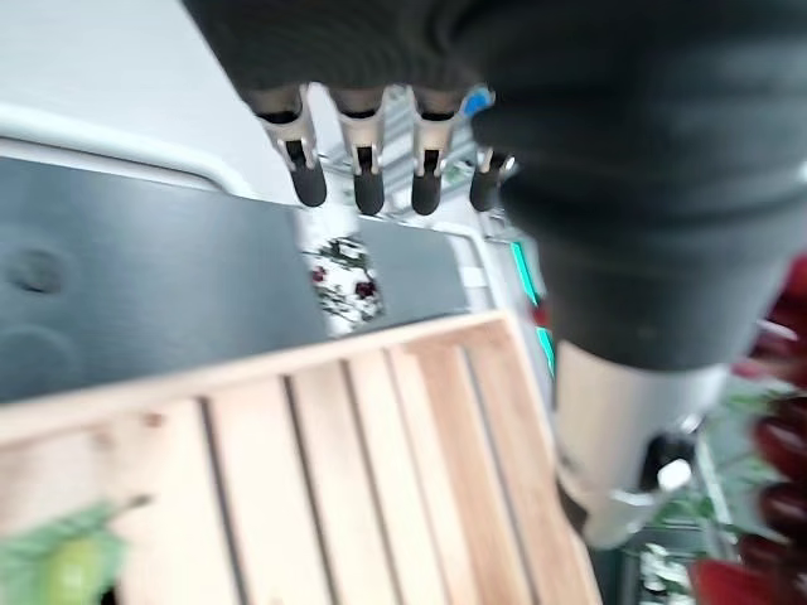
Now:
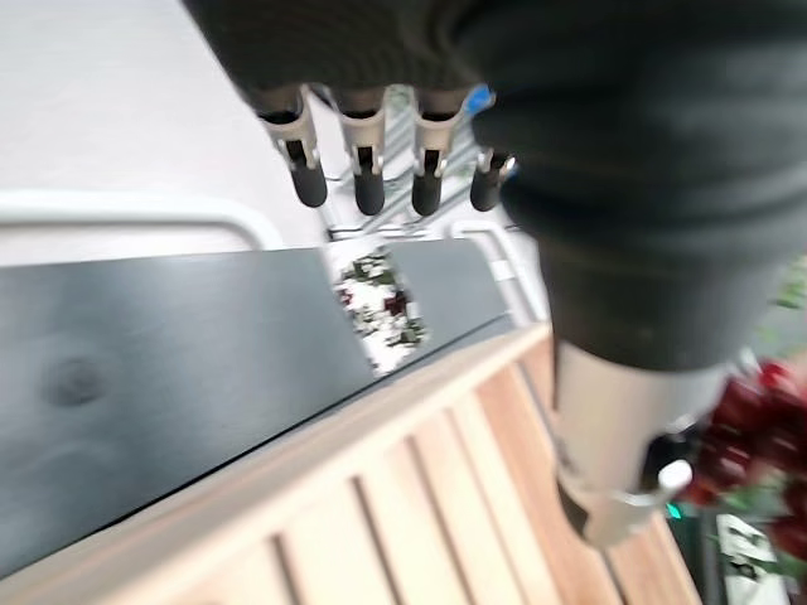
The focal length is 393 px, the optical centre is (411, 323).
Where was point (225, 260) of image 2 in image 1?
[192, 195]
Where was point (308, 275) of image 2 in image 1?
[276, 231]
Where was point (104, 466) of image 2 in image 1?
[51, 354]
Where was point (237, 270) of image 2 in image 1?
[208, 207]
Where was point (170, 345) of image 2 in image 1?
[132, 261]
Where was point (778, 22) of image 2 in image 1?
on the gripper
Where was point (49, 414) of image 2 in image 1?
[7, 295]
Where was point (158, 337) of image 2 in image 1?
[121, 250]
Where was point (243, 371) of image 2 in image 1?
[199, 300]
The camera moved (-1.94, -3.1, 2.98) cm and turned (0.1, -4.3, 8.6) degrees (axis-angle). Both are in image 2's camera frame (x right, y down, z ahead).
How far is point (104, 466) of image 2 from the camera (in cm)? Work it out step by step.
Same point in image 1: (51, 354)
Lens distortion: small
Corrected for the turn = (51, 354) rotated by (-0.1, 4.3, -8.6) degrees = (110, 401)
Disparity in y = 401 - 466 = -65 px
Pixels from centre = 401 - 323 = 78 px
Depth = (focal length * move down - pixels from centre * move ahead) / disparity = (393 * (-3.1) - 78 * 2.98) / (-65) = (-1218.3 - 232.44) / (-65) = -1450.74 / (-65) = 22.3 cm
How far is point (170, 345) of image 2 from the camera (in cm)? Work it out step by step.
Same point in image 1: (132, 261)
Lens distortion: small
Corrected for the turn = (132, 261) rotated by (-0.1, 4.3, -8.6) degrees = (169, 303)
Disparity in y = 303 - 345 = -42 px
Pixels from centre = 303 - 323 = -20 px
Depth = (focal length * move down - pixels from centre * move ahead) / disparity = (393 * (-3.1) - (-20) * 2.98) / (-42) = (-1218.3 - (-59.6)) / (-42) = -1158.7 / (-42) = 27.6 cm
